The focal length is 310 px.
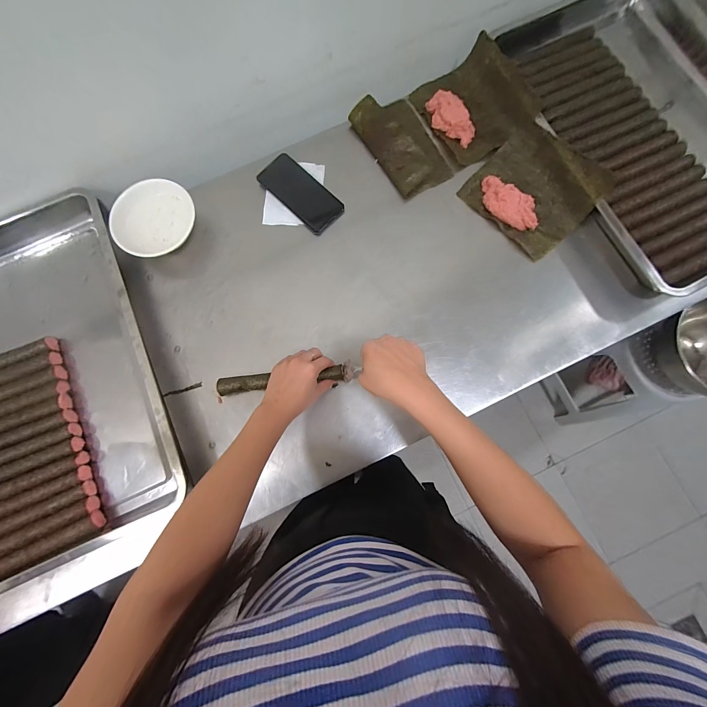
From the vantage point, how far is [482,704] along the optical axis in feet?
0.44

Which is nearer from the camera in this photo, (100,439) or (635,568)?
(100,439)

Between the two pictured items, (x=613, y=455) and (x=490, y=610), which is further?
(x=613, y=455)

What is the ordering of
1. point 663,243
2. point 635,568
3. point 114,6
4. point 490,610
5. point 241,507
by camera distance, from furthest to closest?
point 635,568
point 663,243
point 114,6
point 241,507
point 490,610

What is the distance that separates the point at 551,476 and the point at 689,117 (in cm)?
114.1

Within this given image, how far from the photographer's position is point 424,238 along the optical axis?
0.55 metres

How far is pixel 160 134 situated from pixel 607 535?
1.80 m

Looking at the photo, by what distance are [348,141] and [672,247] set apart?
23.47 inches

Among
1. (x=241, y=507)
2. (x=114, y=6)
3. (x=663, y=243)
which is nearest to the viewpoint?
(x=241, y=507)

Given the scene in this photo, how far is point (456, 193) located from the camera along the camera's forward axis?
56.8 centimetres

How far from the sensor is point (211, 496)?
32.2 centimetres

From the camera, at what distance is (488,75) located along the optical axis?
0.58 meters

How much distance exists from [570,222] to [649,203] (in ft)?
0.44

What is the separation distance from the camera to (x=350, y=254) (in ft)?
1.83

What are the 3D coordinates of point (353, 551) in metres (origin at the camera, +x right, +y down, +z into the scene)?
(0.000, 0.197, 0.306)

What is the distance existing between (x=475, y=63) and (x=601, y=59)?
0.761ft

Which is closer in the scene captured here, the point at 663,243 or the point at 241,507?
the point at 241,507

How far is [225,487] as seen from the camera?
334 millimetres

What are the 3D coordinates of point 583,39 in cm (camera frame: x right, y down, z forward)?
(42.9, -58.7, 57.3)

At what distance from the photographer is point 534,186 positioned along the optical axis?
0.57 m

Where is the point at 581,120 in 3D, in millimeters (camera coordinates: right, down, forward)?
(419, -427, 563)

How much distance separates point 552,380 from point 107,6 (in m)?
1.58

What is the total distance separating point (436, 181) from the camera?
568 millimetres
